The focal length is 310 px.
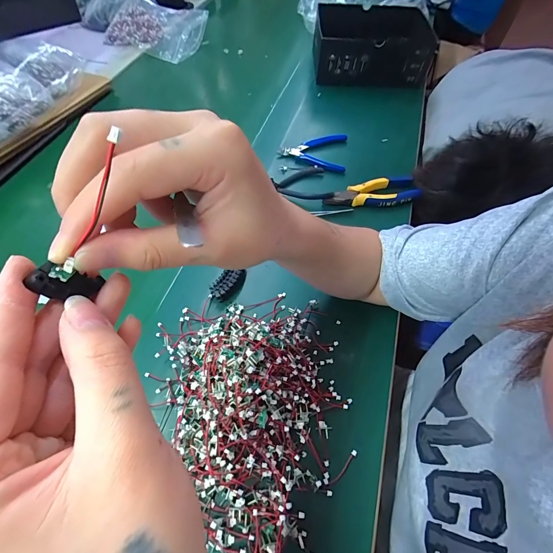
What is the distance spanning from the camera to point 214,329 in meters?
0.366

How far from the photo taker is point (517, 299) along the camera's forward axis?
230mm

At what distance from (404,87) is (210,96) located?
67.0 centimetres

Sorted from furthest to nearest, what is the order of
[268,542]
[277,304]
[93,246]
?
[277,304] > [268,542] > [93,246]

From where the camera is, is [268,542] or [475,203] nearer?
[268,542]

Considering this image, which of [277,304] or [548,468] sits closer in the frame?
[548,468]

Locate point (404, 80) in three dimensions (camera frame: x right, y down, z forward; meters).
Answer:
(0.282, -0.432, 0.687)

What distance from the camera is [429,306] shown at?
31.2cm

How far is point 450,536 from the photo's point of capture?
0.246m

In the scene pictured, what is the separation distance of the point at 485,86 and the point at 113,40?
919 millimetres

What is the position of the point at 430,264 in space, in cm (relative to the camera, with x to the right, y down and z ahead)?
(13.9, -1.1, 28.6)

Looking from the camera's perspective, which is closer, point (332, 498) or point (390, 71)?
point (332, 498)

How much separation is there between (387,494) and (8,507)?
45.3 cm

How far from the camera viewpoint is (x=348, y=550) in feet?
0.940

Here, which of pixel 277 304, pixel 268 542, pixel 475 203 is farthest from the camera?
pixel 475 203

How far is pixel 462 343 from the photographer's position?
31.1cm

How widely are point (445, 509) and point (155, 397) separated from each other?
0.949ft

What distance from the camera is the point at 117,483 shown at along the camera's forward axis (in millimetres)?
90

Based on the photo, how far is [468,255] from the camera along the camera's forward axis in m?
0.257

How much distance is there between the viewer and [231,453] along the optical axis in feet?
1.005

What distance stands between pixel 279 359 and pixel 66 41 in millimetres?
1083

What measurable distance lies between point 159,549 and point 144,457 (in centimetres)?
2.5

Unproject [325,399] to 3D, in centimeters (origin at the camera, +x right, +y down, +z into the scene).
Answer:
(5.3, 13.4, 34.2)
